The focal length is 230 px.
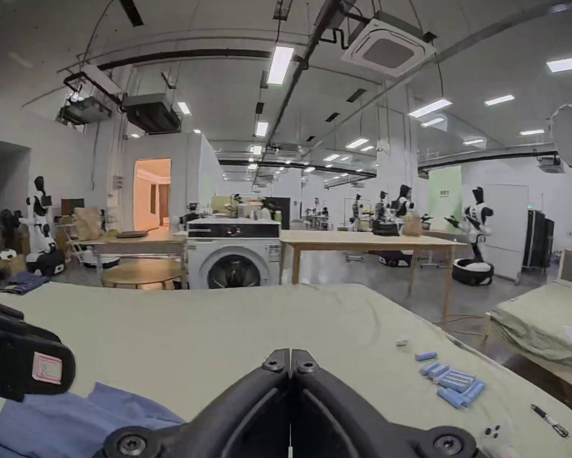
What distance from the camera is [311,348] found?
0.525 metres

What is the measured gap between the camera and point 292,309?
0.774m

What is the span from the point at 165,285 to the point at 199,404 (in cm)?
140.1

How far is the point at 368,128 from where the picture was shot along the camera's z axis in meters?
7.556

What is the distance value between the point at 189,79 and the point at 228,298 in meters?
7.764

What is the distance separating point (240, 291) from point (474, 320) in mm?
2251

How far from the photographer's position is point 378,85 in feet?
20.024

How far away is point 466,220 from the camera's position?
299.5 cm

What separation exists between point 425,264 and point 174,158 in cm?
662.9

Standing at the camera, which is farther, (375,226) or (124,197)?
(124,197)

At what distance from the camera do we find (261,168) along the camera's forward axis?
819.7cm

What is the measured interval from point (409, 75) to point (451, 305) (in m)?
4.896

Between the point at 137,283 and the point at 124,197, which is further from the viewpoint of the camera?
the point at 124,197

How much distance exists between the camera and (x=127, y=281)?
1.350 m

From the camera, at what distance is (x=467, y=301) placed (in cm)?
212.6

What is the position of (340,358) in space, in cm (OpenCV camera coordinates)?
(13.2, 31.0, 48.1)

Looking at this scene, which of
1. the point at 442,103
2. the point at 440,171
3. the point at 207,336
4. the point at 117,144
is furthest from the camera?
the point at 117,144

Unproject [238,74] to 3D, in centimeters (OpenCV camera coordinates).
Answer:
(-146.1, -485.6, 607.6)

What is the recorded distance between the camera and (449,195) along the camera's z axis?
13.239 feet

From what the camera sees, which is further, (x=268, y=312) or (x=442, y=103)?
(x=442, y=103)

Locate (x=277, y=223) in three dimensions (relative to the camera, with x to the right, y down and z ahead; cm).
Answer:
(-5.3, -3.6, 143.7)

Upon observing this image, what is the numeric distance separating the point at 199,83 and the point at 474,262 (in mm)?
8686

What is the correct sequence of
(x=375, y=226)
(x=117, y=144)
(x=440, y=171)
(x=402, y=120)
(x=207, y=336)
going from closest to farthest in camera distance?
(x=207, y=336) < (x=375, y=226) < (x=440, y=171) < (x=117, y=144) < (x=402, y=120)
